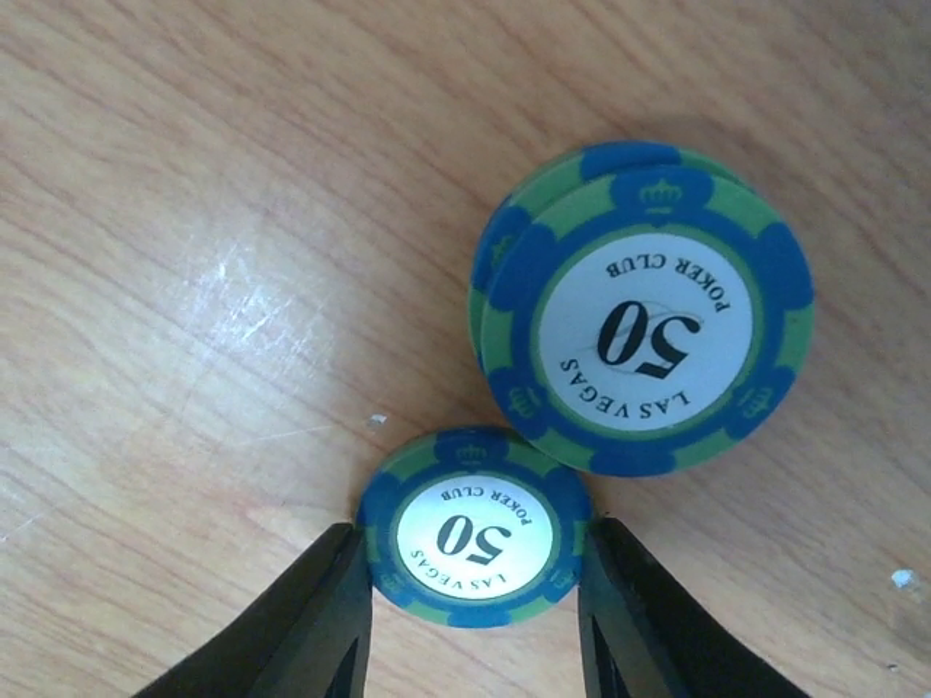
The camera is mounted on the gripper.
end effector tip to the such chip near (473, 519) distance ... 0.012 m
